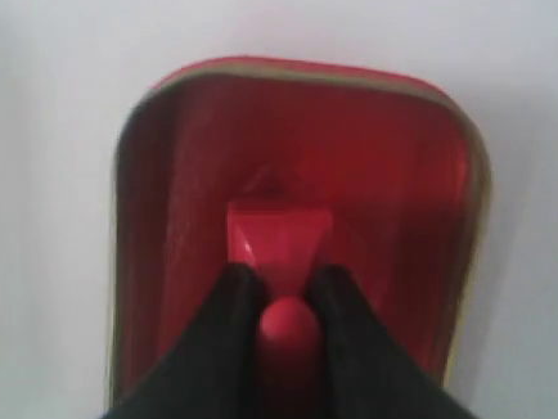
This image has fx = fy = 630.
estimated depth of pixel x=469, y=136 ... 168 millimetres
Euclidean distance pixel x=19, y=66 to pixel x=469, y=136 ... 123 millimetres
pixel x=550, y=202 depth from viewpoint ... 179 millimetres
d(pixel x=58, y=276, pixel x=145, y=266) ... 28 millimetres
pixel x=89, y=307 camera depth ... 183 millimetres
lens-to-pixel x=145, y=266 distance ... 173 millimetres
